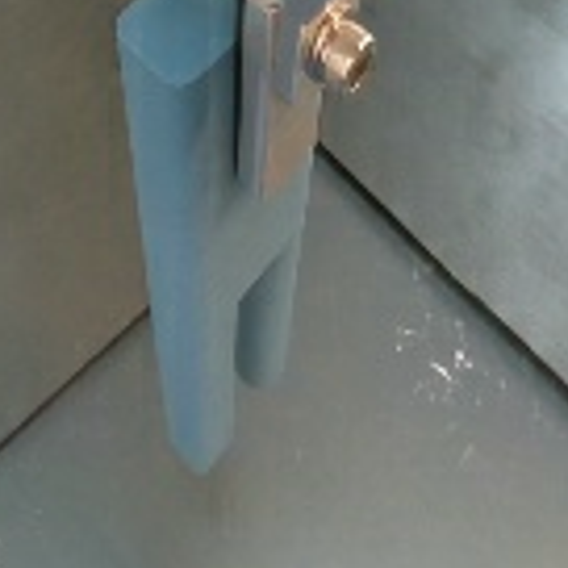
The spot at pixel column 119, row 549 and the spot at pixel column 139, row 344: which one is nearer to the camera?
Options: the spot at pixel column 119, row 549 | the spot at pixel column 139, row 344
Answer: the spot at pixel column 119, row 549
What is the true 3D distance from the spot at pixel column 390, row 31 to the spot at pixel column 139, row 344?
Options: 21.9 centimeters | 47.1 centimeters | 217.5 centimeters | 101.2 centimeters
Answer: 21.9 centimeters
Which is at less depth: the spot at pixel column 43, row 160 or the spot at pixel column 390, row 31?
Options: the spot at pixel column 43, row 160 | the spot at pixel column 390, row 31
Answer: the spot at pixel column 43, row 160
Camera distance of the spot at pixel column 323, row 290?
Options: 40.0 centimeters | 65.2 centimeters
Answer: 40.0 centimeters
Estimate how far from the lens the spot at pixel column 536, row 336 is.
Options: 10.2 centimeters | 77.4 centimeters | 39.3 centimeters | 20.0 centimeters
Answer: 39.3 centimeters
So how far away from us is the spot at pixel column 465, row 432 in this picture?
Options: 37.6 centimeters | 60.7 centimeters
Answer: 37.6 centimeters
